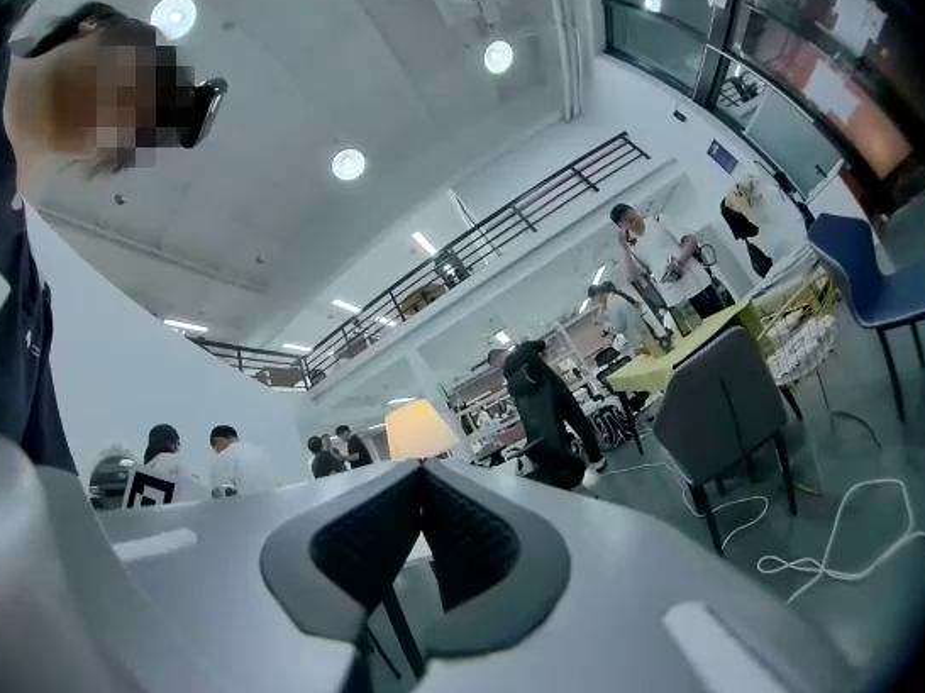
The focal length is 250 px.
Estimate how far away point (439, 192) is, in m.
4.51
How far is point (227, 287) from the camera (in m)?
4.95
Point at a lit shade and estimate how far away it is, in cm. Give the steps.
Position in the image: (420, 431)
Opposite edges: (387, 436), (447, 424)
Span in the image = sqrt((447 - 387)^2 + (436 - 424)^2) = 61 px
Actual span ≈ 17.3 cm
Distance from the camera = focal length * actual span / span in the image = 250 * 17.3 / 61 = 70.9 cm
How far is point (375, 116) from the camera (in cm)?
361.1
